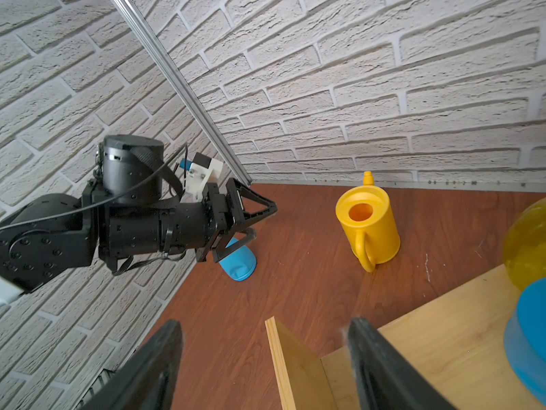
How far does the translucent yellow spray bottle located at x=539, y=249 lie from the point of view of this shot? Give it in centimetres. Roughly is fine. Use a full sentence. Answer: From the viewpoint of this photo, the translucent yellow spray bottle located at x=539, y=249 is 24 cm away.
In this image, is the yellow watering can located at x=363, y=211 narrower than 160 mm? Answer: yes
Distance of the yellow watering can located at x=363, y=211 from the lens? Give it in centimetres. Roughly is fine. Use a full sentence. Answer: The camera is separated from the yellow watering can located at x=363, y=211 by 44 cm.
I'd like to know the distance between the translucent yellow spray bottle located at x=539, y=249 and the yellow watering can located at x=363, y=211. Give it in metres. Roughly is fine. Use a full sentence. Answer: The real-world distance between the translucent yellow spray bottle located at x=539, y=249 and the yellow watering can located at x=363, y=211 is approximately 0.22 m.
